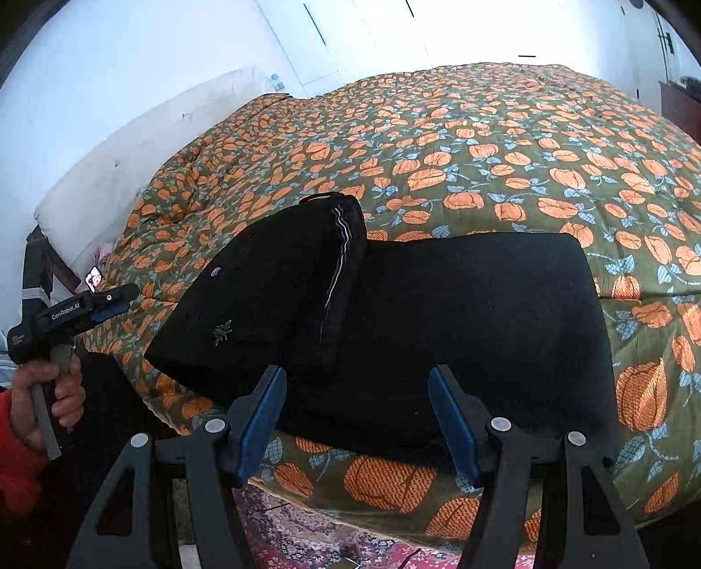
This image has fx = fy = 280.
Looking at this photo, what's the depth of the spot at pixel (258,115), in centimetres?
119.6 centimetres
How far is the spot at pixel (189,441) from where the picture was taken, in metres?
0.062 metres
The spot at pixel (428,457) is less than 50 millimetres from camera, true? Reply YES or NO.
NO
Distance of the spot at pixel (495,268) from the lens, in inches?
7.6 inches
